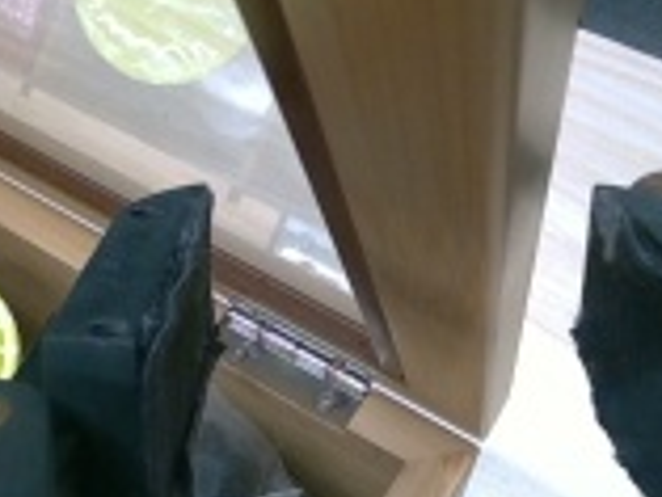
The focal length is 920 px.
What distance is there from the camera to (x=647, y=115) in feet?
1.251

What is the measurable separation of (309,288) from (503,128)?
0.456 feet

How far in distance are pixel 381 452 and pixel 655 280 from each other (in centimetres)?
12.6

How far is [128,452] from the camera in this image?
0.069m

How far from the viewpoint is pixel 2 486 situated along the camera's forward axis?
0.193ft

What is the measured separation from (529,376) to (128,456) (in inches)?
9.66

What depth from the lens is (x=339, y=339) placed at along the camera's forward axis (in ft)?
0.703

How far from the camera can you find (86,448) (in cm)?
7.0

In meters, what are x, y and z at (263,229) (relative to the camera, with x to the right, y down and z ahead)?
(-0.016, -0.005, 0.214)

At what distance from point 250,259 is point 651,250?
0.141 meters

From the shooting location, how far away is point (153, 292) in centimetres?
7.6

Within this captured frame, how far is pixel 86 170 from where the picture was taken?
0.237m

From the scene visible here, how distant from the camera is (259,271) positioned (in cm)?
22.1

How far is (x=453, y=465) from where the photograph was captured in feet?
0.654

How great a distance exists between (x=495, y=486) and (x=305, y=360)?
0.309 ft

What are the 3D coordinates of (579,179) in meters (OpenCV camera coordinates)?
(0.097, -0.027, 0.357)

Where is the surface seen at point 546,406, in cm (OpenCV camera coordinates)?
(6.8, 5.0, 29.4)
